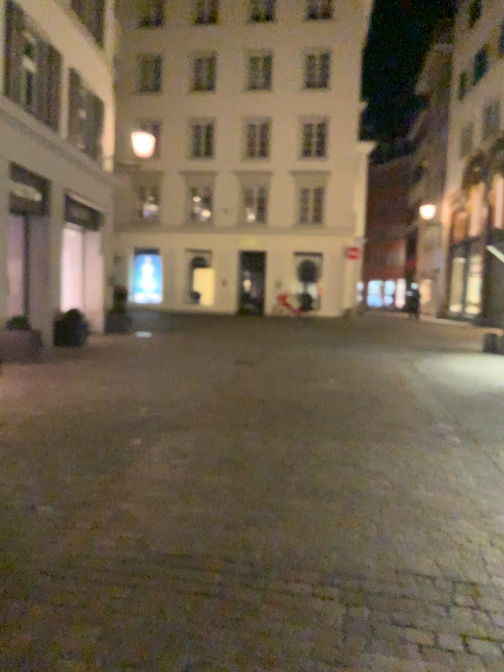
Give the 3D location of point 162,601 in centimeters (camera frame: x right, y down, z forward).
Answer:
(-38, 118, 247)

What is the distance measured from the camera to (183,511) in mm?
3426

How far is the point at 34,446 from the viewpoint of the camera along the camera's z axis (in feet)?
15.0

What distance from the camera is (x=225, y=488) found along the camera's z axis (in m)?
3.82

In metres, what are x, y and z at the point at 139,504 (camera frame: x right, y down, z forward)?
(-0.70, 1.09, 3.53)

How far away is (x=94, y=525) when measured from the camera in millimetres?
3217

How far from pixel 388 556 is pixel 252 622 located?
0.95 meters

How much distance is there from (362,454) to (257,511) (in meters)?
1.49

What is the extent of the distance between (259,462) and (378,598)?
189cm

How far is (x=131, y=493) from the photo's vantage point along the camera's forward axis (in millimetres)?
3697

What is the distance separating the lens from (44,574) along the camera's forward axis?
8.79ft

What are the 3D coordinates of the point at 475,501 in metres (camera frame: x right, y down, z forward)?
(1.51, 1.16, 3.82)

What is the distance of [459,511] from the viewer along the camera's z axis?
11.9 ft

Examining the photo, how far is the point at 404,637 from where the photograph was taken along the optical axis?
90.7 inches

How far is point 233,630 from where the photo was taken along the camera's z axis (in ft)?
7.50
